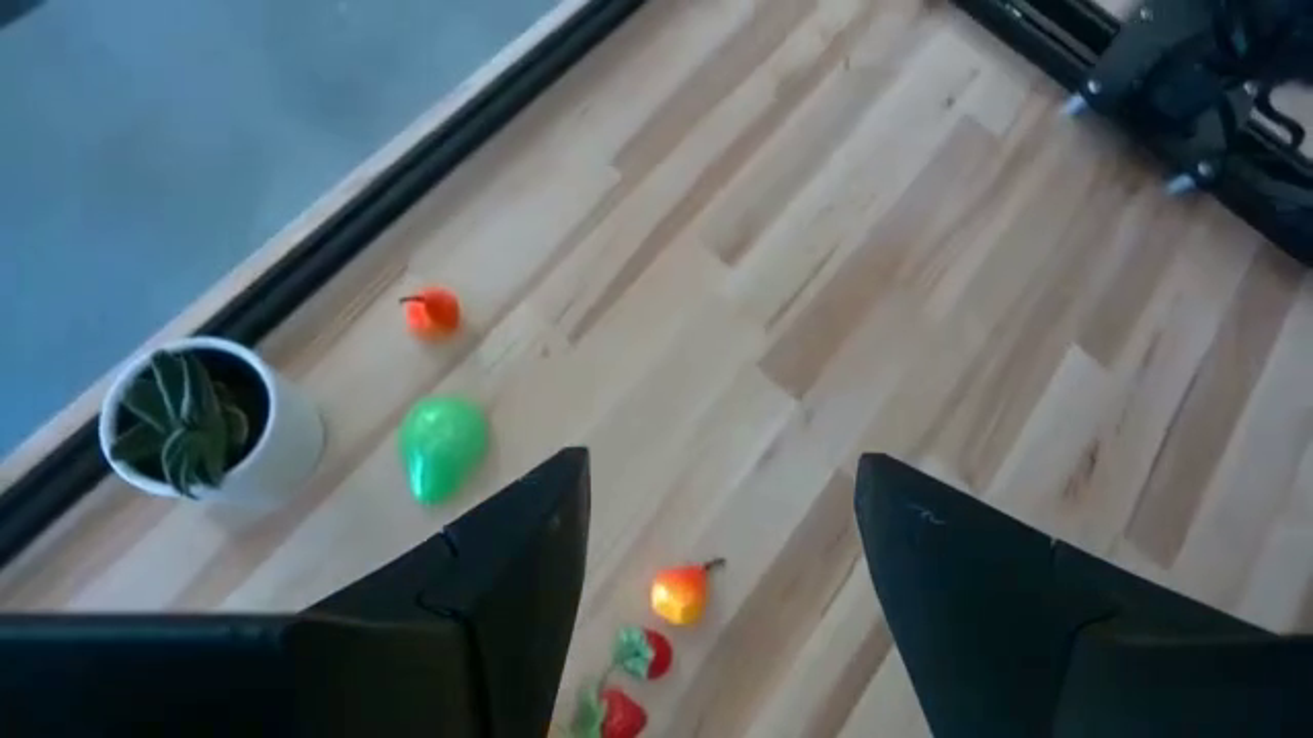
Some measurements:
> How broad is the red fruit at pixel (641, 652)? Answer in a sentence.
I'd say 33 millimeters.
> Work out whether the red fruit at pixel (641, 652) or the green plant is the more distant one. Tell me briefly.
The red fruit.
